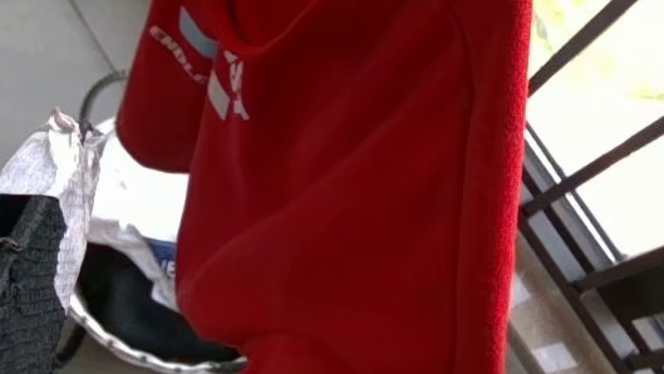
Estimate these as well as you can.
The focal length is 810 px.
distance camera to the laundry basket at pixel [141, 345] ... 99.8 centimetres
d_depth(the spot at [77, 45], the spot at [144, 247]) ... 42.6 centimetres
the spot at [108, 289] z-depth ... 103.3 centimetres
